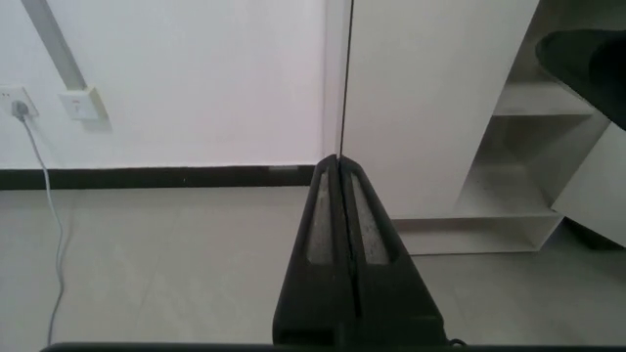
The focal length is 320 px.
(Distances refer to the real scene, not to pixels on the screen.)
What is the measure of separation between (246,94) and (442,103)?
372 mm

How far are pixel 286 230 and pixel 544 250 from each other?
1.809ft

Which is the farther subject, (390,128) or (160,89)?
(160,89)

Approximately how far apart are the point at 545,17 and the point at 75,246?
995 mm

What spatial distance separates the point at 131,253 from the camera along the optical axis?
62.9 cm

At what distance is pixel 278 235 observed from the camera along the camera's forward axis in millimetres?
667

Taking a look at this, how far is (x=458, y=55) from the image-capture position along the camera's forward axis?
0.381m

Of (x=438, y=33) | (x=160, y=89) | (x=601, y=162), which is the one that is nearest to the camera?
(x=438, y=33)

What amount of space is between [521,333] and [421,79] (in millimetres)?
479

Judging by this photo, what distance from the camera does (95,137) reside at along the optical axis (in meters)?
0.664

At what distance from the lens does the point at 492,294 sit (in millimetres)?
597

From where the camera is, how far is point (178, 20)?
21.52 inches

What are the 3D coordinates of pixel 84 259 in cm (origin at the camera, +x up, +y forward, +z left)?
(-15.8, 61.7, 44.8)

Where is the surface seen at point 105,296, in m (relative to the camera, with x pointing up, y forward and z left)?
(-0.212, 0.567, 0.374)

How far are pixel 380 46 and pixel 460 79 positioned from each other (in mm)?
117

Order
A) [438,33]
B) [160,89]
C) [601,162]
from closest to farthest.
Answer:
[438,33], [601,162], [160,89]

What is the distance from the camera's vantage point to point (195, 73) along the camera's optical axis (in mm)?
601

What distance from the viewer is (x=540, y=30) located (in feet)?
1.881

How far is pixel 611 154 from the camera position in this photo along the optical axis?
1.564ft

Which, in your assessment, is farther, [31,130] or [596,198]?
[31,130]

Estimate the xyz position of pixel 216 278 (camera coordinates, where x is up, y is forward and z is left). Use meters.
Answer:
(-0.187, 0.597, 0.181)

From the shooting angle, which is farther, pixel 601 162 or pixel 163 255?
pixel 163 255

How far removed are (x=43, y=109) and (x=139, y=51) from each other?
24.5 cm
